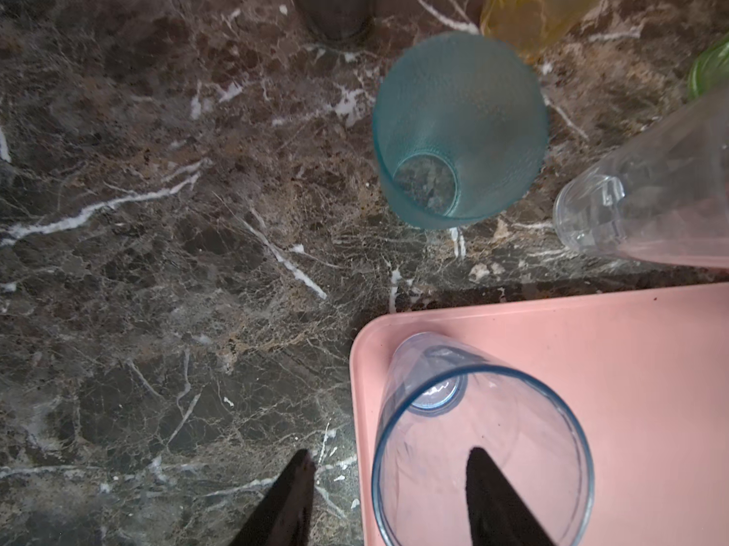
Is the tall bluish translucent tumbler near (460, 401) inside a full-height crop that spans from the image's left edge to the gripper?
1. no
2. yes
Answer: 1
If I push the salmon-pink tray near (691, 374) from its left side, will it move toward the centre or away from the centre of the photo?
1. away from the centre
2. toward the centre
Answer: 1
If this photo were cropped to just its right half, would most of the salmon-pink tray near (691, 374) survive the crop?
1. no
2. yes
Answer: 2
